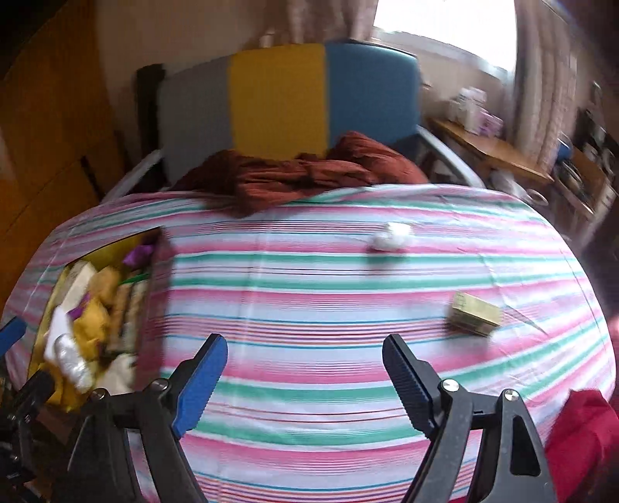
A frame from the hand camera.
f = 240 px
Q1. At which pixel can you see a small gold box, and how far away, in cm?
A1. <474, 313>, 21.9 centimetres

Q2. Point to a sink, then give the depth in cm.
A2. Not in frame

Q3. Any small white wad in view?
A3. Yes

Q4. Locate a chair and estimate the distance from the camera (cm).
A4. <279, 101>, 73.4 centimetres

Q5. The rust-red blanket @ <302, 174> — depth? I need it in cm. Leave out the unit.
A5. 41.1

